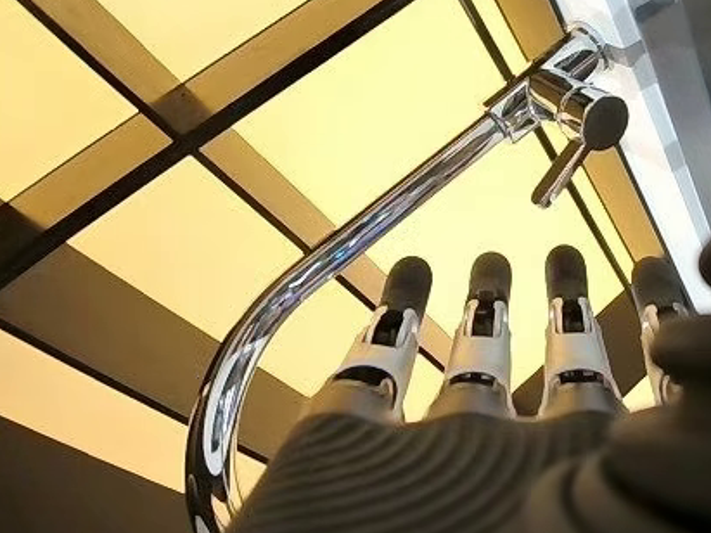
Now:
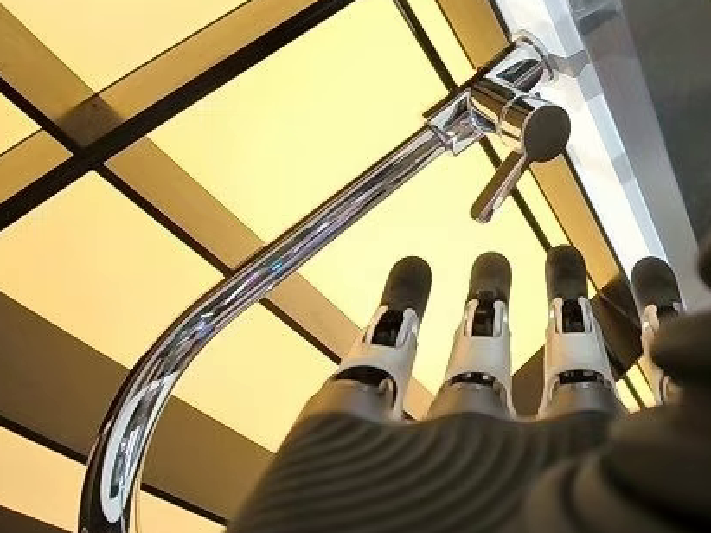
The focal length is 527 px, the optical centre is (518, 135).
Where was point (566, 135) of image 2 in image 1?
[624, 124]
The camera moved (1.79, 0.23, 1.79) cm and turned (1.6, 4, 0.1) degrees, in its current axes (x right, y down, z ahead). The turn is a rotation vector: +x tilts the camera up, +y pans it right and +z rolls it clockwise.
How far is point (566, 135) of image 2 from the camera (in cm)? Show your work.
Match in image 1: (624, 124)
Lens distortion: small
Corrected for the turn = (624, 124) rotated by (-1.6, -4, -0.1) degrees = (586, 139)
Parallax in x = 586 - 566 = 20 px
Pixels from centre = 586 - 518 = 68 px
Depth = (focal length × move right - pixels from centre × move ahead) / parallax = (527 × 1.79 - 68 × 1.79) / 20 = (943.33 - 121.72) / 20 = 821.61 / 20 = 41.1 cm
